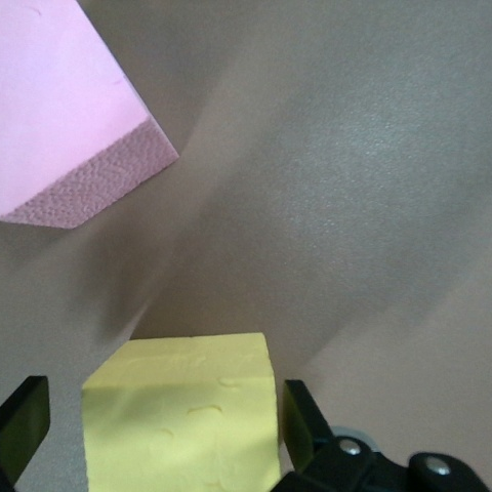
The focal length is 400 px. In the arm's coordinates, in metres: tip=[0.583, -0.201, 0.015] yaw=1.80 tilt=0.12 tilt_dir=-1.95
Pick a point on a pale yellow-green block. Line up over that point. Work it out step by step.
Pale yellow-green block: at (180, 410)
Spot straight below the gripper: (166, 400)
Gap right in the picture ≈ 0.011 m
Gap up in the picture ≈ 0.014 m, after correcting for the viewing angle (in raw pixels, the point is below the landing spot)
Picture right, in the arm's axes = (cos(yaw), sin(yaw)) = (cos(1.80), sin(1.80)) = (-0.227, 0.974)
Picture up, in the arm's axes = (-sin(yaw), cos(yaw)) = (-0.974, -0.227)
Move = gap right × picture right + gap up × picture up = 0.011 × (-0.227, 0.974) + 0.014 × (-0.974, -0.227) = (-0.016, 0.008) m
New position = tip + move = (0.583, -0.201) + (-0.016, 0.008) = (0.567, -0.193) m
Distance to move = √((-0.016)² + 0.008²) = 0.018 m
Lined up before moving (within 0.02 m)? 0.018 < 0.02, so yes
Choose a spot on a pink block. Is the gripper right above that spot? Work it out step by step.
Pink block: at (52, 133)
Spot straight below the gripper: (166, 400)
Gap right in the picture ≈ -0.029 m
Gap up in the picture ≈ 0.101 m
Picture right, in the arm's axes = (cos(yaw), sin(yaw)) = (cos(1.80), sin(1.80)) = (-0.227, 0.974)
Picture up, in the arm's axes = (-sin(yaw), cos(yaw)) = (-0.974, -0.227)
Move = gap right × picture right + gap up × picture up = -0.029 × (-0.227, 0.974) + 0.101 × (-0.974, -0.227) = (-0.092, -0.051) m
New position = tip + move = (0.583, -0.201) + (-0.092, -0.051) = (0.491, -0.252) m
Distance to move = √((-0.092)² + (-0.051)²) = 0.105 m
Lined up (within 0.02 m)? 0.105 ≥ 0.02, so no
